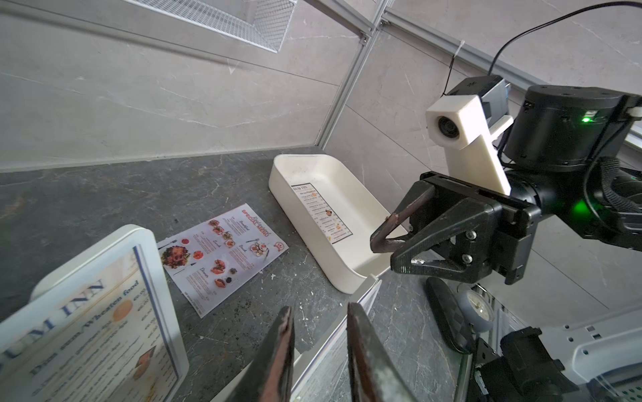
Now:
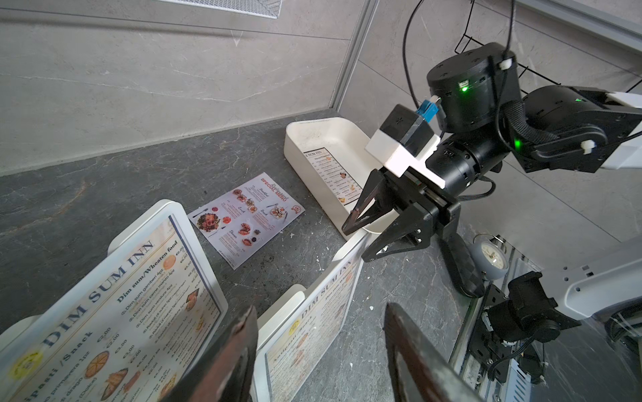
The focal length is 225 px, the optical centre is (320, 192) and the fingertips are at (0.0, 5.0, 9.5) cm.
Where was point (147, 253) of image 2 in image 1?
[93, 298]
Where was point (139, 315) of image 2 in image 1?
[62, 393]
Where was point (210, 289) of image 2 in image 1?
[169, 346]
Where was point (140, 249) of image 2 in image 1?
[84, 292]
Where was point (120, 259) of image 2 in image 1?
[51, 306]
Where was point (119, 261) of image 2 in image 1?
[48, 309]
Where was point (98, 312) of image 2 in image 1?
out of view
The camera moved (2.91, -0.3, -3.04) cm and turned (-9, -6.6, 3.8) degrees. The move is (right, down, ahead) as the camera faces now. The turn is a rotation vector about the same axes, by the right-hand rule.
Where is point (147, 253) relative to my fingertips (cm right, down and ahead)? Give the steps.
Match in image 1: (93, 298)
Lens distortion: small
Without the rotation = (93, 298) rotated by (9, 6.6, -3.8) degrees = (156, 261)
Parallax in x = 156 - 147 = 9 px, too small to triangulate
Estimated depth ≈ 19.3 cm
Right of the camera ≈ -14.9 cm
Down from the camera ≈ 5.0 cm
Offset = (right, down, depth) - fingertips = (-14.9, 5.0, 19.3) - (0.0, 5.0, 9.5) = (-14.9, 0.0, 9.8) cm
Is that point where the fingertips would close? no
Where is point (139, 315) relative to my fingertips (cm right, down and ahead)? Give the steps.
Match in image 1: (62, 393)
Lens distortion: small
Without the rotation = (62, 393) rotated by (9, 6.6, -3.8) degrees = (148, 333)
Parallax in y = 333 - 315 = 18 px
Pixels from centre = 333 - 192 = 141 px
Depth = (focal length × move down - pixels from centre × move ahead) / parallax = (225 × (-0.3) - 141 × (-3.04)) / 18 = (-67.5 - (-428.64)) / 18 = 361.14 / 18 = 20.1 cm
Right of the camera ≈ -16.2 cm
Down from the camera ≈ 10.3 cm
Offset = (right, down, depth) - fingertips = (-16.2, 10.3, 20.1) - (0.0, 5.0, 9.5) = (-16.2, 5.3, 10.6) cm
Is that point where the fingertips would close? no
